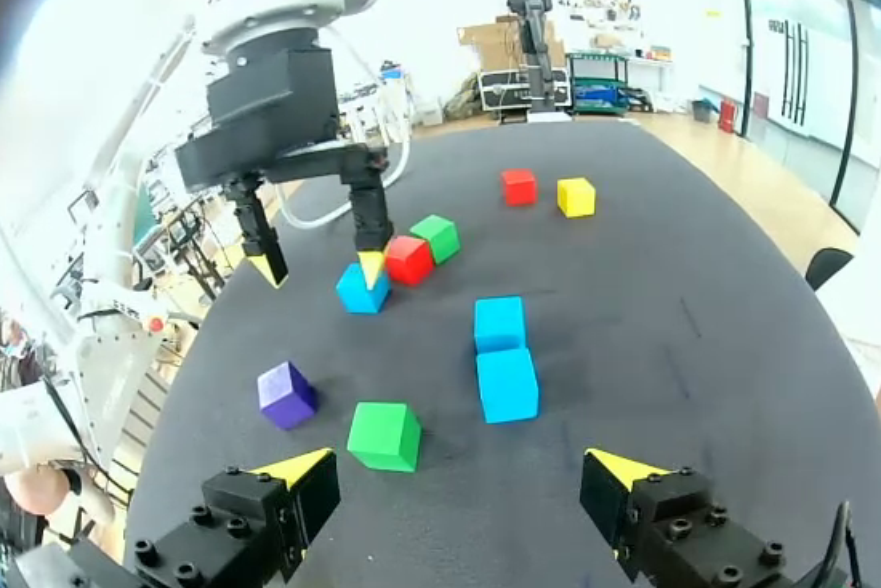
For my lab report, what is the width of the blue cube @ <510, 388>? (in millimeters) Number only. 31
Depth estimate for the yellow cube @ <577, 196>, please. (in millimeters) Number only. 302
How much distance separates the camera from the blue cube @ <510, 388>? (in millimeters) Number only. 172
